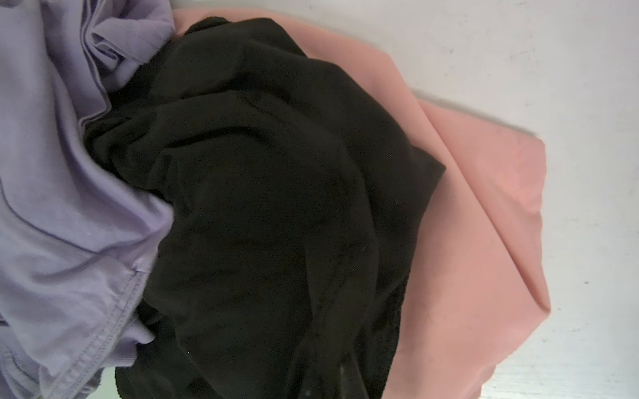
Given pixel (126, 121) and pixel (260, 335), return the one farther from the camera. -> pixel (126, 121)
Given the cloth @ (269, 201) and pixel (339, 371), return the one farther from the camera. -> the cloth @ (269, 201)
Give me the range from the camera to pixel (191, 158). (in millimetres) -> 151mm
